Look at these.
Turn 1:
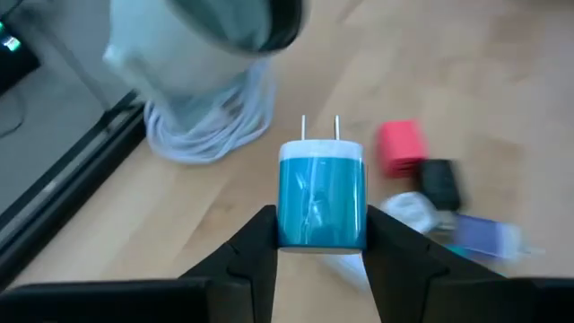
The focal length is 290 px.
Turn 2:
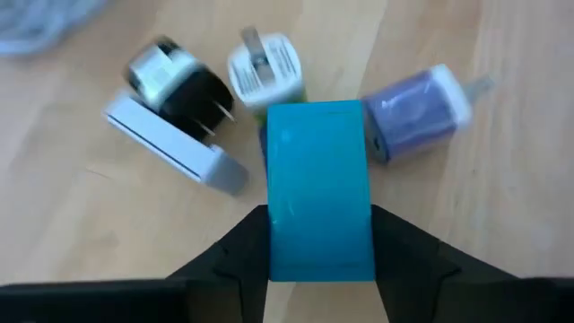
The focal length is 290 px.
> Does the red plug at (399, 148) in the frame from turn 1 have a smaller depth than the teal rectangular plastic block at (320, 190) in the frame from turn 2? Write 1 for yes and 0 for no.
0
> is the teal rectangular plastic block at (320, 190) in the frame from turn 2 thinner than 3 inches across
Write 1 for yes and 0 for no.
1
